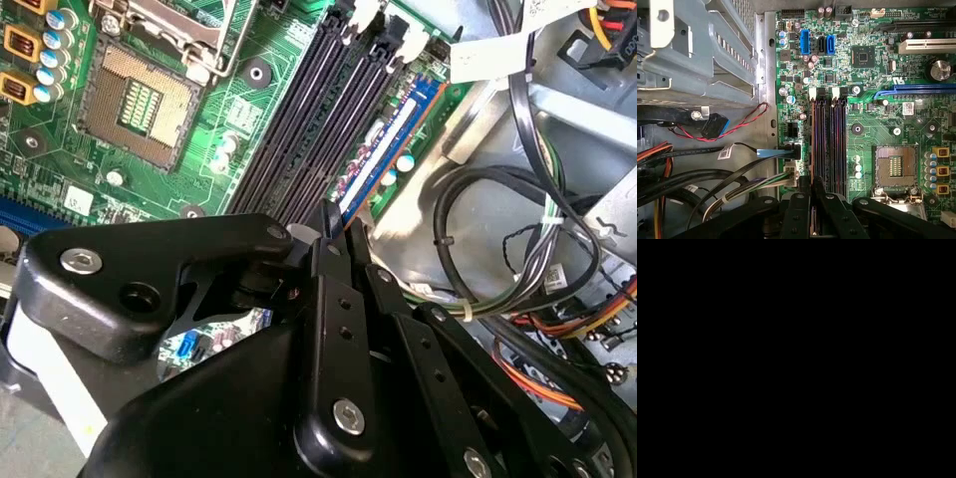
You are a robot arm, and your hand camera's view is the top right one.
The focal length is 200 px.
Is the metal drive cage @ (701, 55) farther from the camera than the bare processor socket @ (891, 166), or is it the other way around?
a: the bare processor socket
b: the metal drive cage
a

Length of the straight line joining the bare processor socket @ (891, 166) and the metal drive cage @ (701, 55)?
a: 9 centimetres
b: 29 centimetres
c: 13 centimetres
d: 19 centimetres
d

Not the length, the width: how wide is the bare processor socket @ (891, 166)?
a: 2 centimetres
b: 1 centimetre
c: 4 centimetres
c

